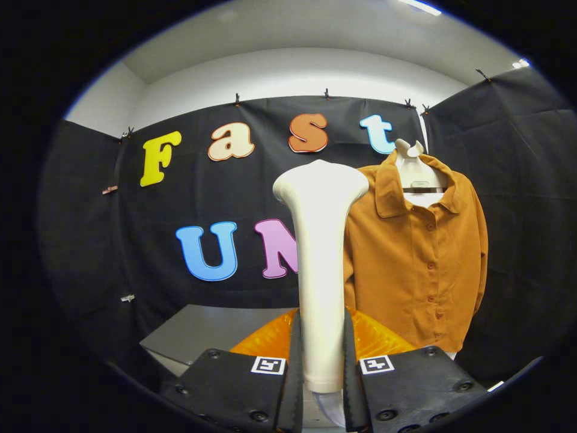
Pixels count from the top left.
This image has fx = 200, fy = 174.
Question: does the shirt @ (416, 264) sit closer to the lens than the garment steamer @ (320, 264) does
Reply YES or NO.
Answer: NO

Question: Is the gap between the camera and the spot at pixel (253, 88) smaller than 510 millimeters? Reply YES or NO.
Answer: NO

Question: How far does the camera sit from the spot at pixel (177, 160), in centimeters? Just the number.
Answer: 87.8

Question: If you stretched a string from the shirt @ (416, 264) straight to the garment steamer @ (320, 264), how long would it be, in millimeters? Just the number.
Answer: 343

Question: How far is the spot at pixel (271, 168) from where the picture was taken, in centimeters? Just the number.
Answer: 93.5

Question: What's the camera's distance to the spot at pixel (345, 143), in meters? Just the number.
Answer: 0.949

